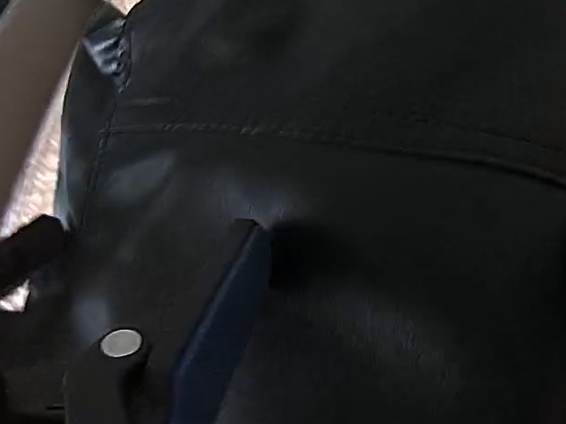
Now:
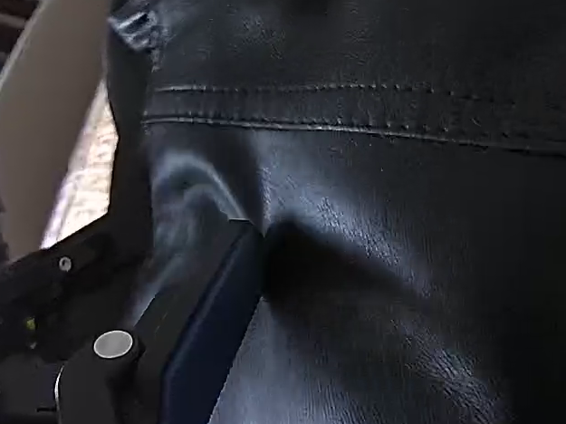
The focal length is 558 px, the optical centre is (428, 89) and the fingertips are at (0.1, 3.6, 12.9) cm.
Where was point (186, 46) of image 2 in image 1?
[152, 71]
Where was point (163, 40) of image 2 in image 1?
[131, 65]
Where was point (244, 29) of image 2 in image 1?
[211, 57]
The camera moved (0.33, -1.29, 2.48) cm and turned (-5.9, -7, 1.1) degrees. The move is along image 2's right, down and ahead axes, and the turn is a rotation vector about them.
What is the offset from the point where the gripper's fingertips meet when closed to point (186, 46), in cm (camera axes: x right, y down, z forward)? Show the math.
Same point in image 1: (152, 71)
Lens distortion: too large to triangulate
Depth by eye ≈ 13.1 cm
Right of the camera ≈ -6.1 cm
Down from the camera ≈ -1.1 cm
Offset = (right, down, depth) - fingertips = (-6.1, -1.1, 13.1) - (0.1, 3.6, 12.9) = (-6.2, -4.7, 0.2) cm
If I closed now, would that point be between the fingertips? no
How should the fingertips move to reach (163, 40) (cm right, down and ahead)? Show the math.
Same point in image 1: (131, 65)
Lens distortion: too large to triangulate
Depth by eye ≈ 14.0 cm
Right of the camera ≈ -7.3 cm
Down from the camera ≈ -1.3 cm
Offset = (right, down, depth) - fingertips = (-7.3, -1.3, 14.0) - (0.1, 3.6, 12.9) = (-7.4, -4.9, 1.1) cm
If I closed now, would that point be between the fingertips? no
